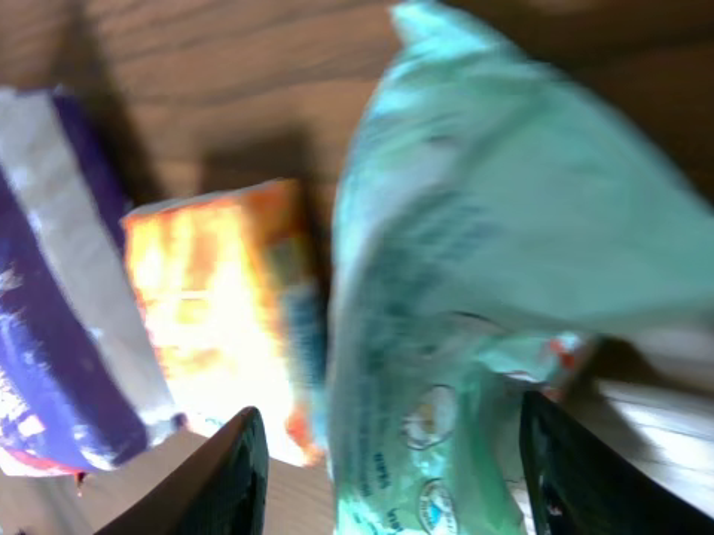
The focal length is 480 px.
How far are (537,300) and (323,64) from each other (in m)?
0.073

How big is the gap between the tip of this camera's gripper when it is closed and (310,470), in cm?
8.6

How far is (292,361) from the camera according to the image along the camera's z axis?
0.122m

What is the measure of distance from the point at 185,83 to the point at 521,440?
0.134 metres

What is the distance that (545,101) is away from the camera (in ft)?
0.261

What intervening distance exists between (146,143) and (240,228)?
0.264 ft

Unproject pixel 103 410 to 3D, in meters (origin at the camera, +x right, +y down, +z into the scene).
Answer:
(-0.080, 0.045, 0.155)

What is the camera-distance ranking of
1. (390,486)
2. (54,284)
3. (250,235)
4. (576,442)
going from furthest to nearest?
1. (54,284)
2. (250,235)
3. (390,486)
4. (576,442)

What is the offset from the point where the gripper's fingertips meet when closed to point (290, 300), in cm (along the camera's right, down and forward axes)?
(-2.1, -2.6, 2.8)

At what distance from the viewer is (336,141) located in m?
0.118

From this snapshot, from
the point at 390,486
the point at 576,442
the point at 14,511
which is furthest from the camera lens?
the point at 14,511

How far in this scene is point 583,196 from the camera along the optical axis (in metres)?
0.078

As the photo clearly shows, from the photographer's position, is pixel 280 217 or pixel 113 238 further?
pixel 113 238

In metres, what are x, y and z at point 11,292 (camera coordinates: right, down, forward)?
(-0.105, 0.007, 0.150)

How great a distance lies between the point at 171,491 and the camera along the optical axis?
0.065m

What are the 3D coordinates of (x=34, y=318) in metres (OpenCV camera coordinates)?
(-0.098, 0.016, 0.151)

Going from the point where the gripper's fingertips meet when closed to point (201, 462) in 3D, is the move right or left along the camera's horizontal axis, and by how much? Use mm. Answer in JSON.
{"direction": "left", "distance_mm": 27}

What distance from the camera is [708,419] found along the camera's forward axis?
0.277ft

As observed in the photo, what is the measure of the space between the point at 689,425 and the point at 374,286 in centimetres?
6.5

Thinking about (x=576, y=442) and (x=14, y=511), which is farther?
(x=14, y=511)

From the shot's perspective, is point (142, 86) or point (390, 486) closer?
point (390, 486)

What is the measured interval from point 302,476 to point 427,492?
92 mm

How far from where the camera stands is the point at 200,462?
2.83 inches

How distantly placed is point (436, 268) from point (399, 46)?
49mm

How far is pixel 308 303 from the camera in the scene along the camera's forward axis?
12.9 cm

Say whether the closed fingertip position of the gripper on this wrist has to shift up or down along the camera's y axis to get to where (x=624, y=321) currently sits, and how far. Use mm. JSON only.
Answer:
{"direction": "up", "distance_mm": 25}

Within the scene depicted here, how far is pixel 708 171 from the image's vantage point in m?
0.074
